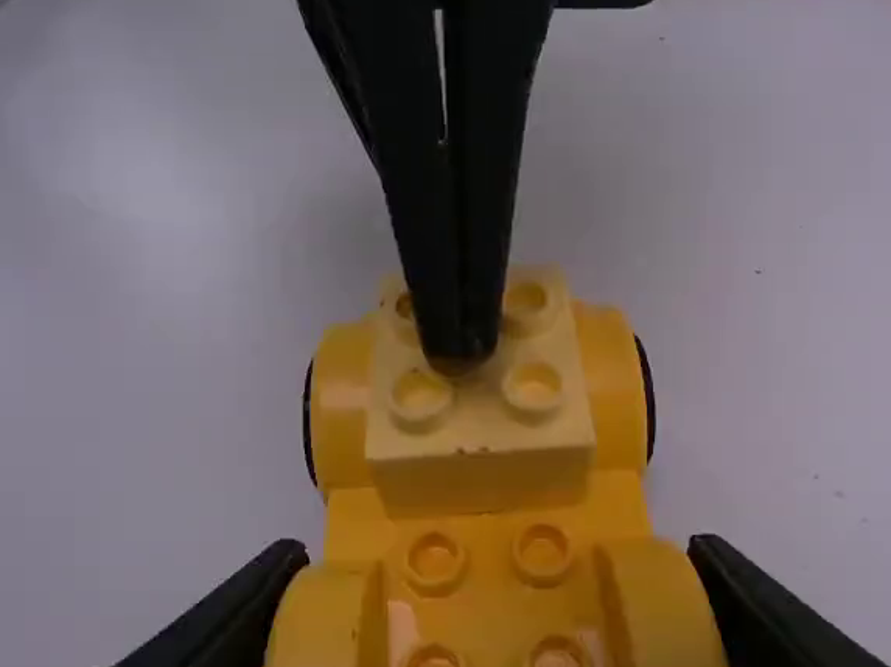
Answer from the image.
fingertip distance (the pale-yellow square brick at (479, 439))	2.3 cm
